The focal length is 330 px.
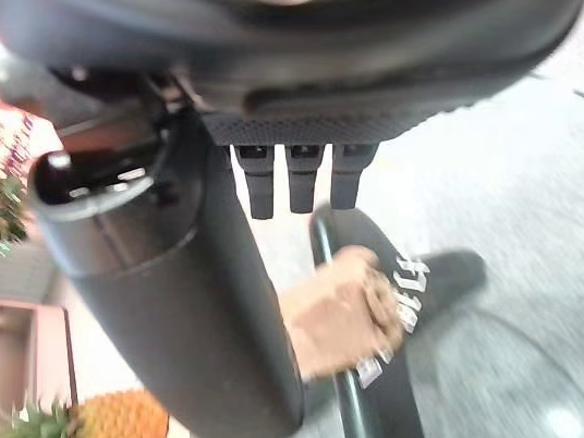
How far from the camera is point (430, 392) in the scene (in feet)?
1.924

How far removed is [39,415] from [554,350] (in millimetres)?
717

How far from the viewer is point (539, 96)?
23.75 inches

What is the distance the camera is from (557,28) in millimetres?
50

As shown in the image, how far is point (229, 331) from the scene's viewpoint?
0.072 meters

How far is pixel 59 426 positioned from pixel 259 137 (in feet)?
1.774

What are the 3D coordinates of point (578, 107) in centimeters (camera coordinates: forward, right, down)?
(55.5, 44.9, -17.5)

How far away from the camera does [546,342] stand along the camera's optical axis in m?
0.491

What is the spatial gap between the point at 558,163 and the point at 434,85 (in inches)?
25.02

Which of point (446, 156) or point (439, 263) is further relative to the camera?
point (446, 156)

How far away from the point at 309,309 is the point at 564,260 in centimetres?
43.9

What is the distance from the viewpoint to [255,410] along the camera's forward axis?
89mm

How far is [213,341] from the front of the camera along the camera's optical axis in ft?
0.233

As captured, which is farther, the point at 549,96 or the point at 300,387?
the point at 549,96

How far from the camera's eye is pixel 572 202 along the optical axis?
1.693 ft

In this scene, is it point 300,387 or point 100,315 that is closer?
point 100,315

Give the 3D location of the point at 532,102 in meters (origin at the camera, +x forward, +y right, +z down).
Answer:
(0.608, 0.413, -0.200)

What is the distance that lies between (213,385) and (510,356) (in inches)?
23.15

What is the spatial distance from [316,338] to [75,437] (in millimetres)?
384

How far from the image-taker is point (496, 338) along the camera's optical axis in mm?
537

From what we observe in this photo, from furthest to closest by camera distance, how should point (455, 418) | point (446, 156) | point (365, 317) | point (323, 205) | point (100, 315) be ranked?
point (446, 156) → point (455, 418) → point (323, 205) → point (365, 317) → point (100, 315)

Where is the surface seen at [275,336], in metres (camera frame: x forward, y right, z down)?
(0.090, -0.005, 0.032)

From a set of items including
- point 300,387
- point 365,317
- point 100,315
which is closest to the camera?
point 100,315
